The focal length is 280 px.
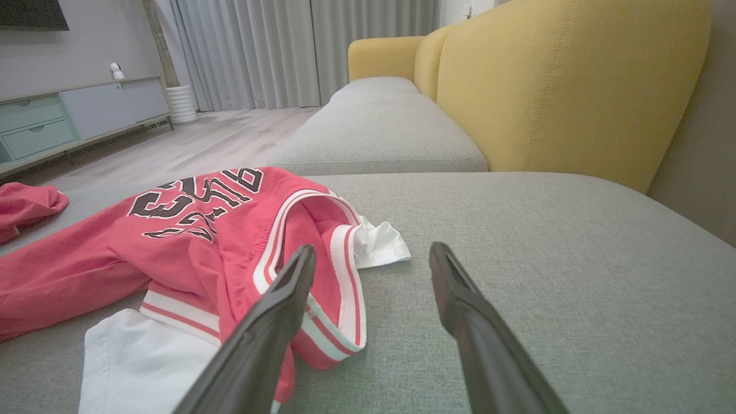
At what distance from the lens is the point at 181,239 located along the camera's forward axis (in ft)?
0.728

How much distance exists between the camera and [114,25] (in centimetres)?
246.5

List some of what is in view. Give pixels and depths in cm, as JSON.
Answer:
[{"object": "yellow backrest", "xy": [563, 87], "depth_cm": 50.7}, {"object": "garment", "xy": [190, 242], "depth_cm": 22.1}]

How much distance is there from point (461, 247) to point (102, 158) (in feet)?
9.267

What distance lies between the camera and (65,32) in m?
2.036

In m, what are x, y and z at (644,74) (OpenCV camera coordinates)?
(0.488, -0.276, 0.476)

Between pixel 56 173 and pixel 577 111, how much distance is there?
283.9 centimetres

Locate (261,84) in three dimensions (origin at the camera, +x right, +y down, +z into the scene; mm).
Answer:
(-1361, -1849, 3577)

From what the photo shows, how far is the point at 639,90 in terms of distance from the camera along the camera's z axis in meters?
0.489

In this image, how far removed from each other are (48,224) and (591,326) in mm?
619

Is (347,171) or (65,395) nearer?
(65,395)

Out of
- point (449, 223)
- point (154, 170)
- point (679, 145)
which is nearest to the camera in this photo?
point (449, 223)

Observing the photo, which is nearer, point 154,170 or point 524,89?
point 524,89

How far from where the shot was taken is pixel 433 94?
1.595 m

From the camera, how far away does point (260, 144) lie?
7.107ft

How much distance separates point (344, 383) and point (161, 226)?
223 mm

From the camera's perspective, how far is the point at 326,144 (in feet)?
2.377

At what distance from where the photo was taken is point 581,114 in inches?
20.60
